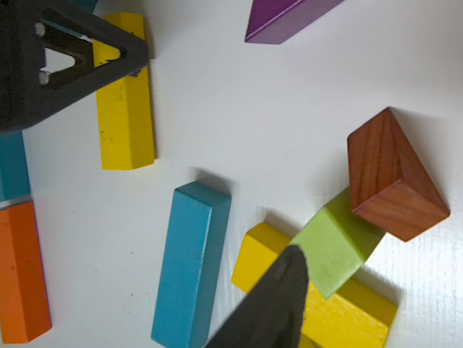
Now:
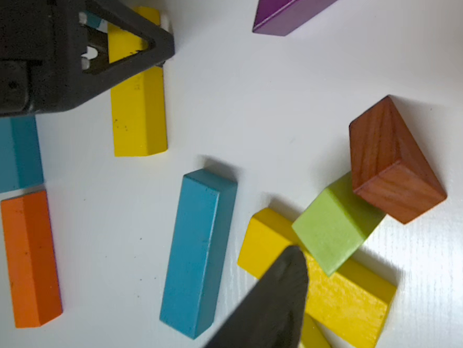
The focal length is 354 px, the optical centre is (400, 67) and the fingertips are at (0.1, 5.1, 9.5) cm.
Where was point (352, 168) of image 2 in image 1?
[351, 184]
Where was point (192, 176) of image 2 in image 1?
[184, 190]
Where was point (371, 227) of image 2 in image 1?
[371, 248]
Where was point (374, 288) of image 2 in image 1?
[374, 309]
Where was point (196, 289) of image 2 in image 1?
[189, 307]
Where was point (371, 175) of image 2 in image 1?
[371, 194]
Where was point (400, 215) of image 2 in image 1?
[401, 233]
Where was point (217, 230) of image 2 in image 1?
[210, 246]
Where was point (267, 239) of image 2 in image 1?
[262, 256]
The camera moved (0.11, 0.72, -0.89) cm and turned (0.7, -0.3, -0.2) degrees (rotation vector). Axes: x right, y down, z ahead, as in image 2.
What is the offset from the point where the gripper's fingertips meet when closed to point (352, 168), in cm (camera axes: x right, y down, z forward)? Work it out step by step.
In image 1: (351, 184)
Lens distortion: small
Corrected for the turn = (351, 184) rotated by (-0.7, 0.3, 0.2) degrees = (352, 189)
Parallax in y = 189 - 168 = 21 px
Pixels from centre = 189 - 67 = 122 px
Depth = (focal length * move down - pixels from centre * move ahead) / parallax = (354 * 0.72 - 122 * (-0.89)) / 21 = (254.88 - (-108.58)) / 21 = 363.46 / 21 = 17.3 cm
Right of the camera ≈ -2.3 cm
Down from the camera ≈ 4.6 cm
From the fingertips = (right, down, depth) - fingertips = (-2.3, 4.6, 17.3) - (0.1, 5.1, 9.5) = (-2.4, -0.5, 7.8) cm
Between the fingers? no
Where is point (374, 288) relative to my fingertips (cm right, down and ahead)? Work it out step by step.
In image 1: (374, 309)
Lens distortion: small
Corrected for the turn = (374, 309) rotated by (-0.7, 0.3, 0.2) degrees = (375, 315)
Parallax in y = 315 - 288 = 27 px
Pixels from centre = 315 - 67 = 248 px
Depth = (focal length * move down - pixels from centre * move ahead) / parallax = (354 * 0.72 - 248 * (-0.89)) / 27 = (254.88 - (-220.72)) / 27 = 475.6 / 27 = 17.6 cm
Right of the camera ≈ -1.3 cm
Down from the camera ≈ 10.2 cm
From the fingertips = (right, down, depth) - fingertips = (-1.3, 10.2, 17.6) - (0.1, 5.1, 9.5) = (-1.4, 5.1, 8.1) cm
Between the fingers? no
